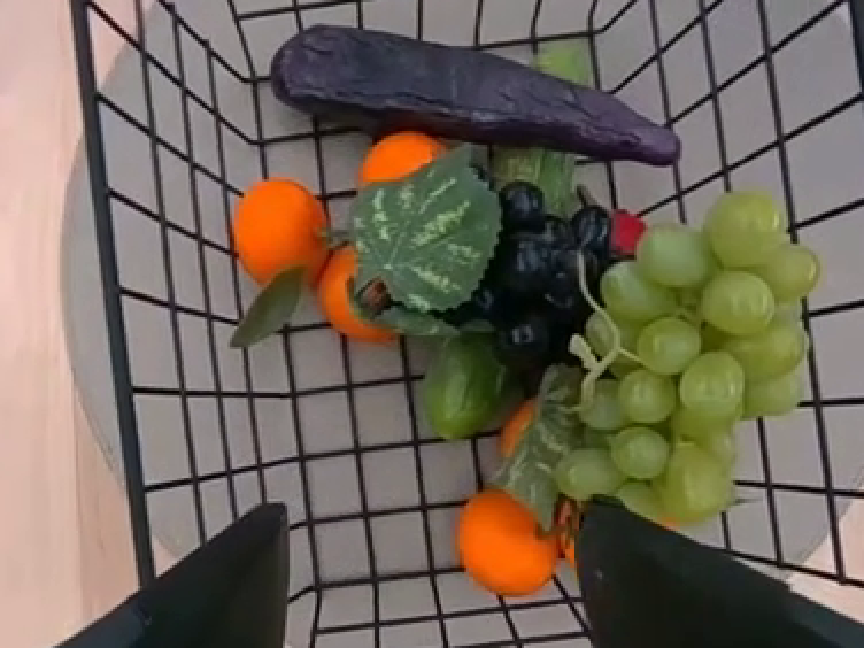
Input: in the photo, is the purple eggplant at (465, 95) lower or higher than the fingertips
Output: Higher.
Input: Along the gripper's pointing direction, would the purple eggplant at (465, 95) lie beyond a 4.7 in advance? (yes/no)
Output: Yes.
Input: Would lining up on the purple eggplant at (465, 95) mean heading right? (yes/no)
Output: Yes.
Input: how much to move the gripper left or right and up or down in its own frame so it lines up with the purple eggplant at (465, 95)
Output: Right 1.0 in; up 2.8 in.
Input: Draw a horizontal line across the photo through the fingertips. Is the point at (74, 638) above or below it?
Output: Below.
